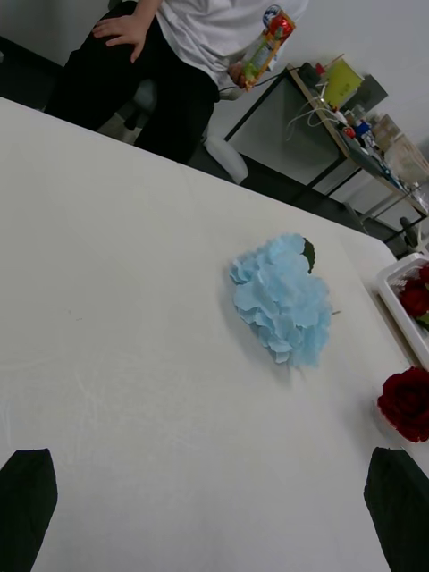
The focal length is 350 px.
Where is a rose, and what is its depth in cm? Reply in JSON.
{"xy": [408, 404], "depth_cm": 48.1}
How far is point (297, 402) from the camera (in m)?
0.411
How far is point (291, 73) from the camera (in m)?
2.080
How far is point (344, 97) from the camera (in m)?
2.264
